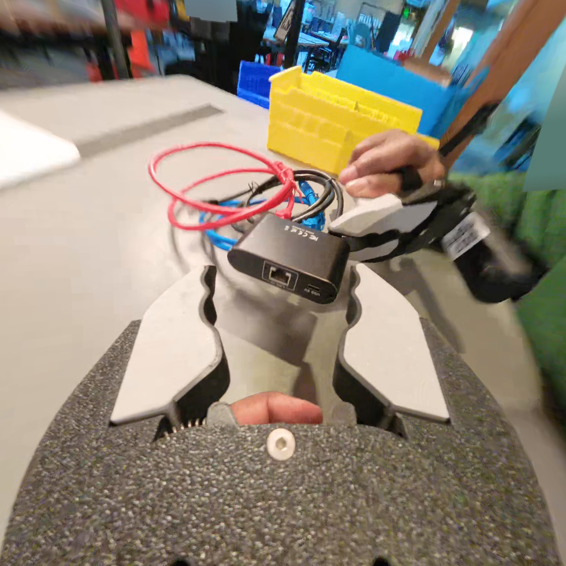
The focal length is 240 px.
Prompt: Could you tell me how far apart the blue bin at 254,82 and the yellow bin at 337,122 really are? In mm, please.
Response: approx 434 mm

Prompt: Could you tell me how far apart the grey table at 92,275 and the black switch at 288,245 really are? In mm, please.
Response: approx 164 mm

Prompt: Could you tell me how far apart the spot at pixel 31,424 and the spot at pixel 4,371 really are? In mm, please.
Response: approx 39 mm

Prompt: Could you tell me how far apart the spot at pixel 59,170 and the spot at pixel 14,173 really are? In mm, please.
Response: approx 36 mm

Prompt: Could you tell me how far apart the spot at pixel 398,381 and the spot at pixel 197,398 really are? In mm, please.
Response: approx 56 mm

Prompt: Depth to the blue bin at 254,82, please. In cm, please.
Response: Approximately 65.4 cm.

